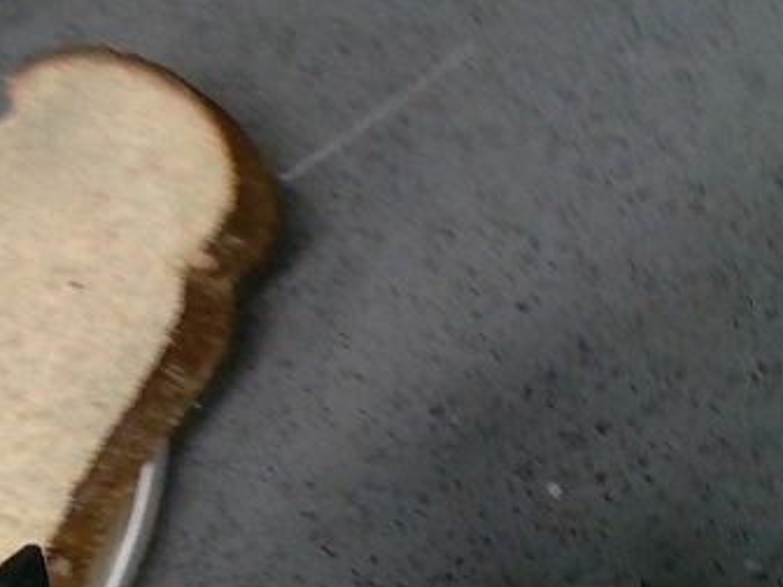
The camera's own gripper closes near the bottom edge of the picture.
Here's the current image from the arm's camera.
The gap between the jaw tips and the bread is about 15 centimetres.
